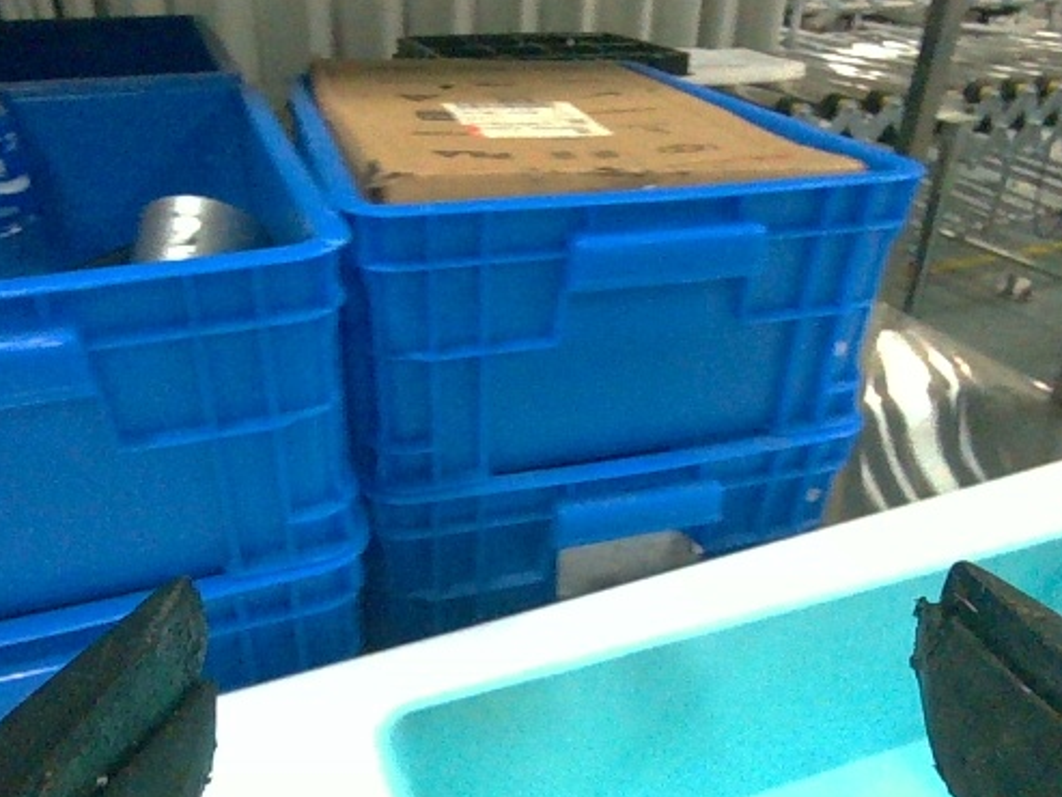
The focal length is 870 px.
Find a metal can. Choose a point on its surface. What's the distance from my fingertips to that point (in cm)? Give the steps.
Where the fingertips would meet: pixel (567, 612), depth ≈ 10.0 cm
Metal can: pixel (199, 229), depth ≈ 51.5 cm
Forward = object depth - fingertip depth = 51.5 - 10.0 = 41.5 cm
Right of the fingertips ≈ -18.2 cm
Down from the fingertips ≈ -13.4 cm
Straight-line distance = √(forward² + right² + down²) = √(41.5² + (-18.2)² + (-13.4)²) = 47.3 cm
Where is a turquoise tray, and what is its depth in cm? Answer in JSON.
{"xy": [436, 785], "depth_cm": 29.7}
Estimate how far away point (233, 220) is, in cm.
52.4
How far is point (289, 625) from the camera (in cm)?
43.4
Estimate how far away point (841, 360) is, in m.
0.522
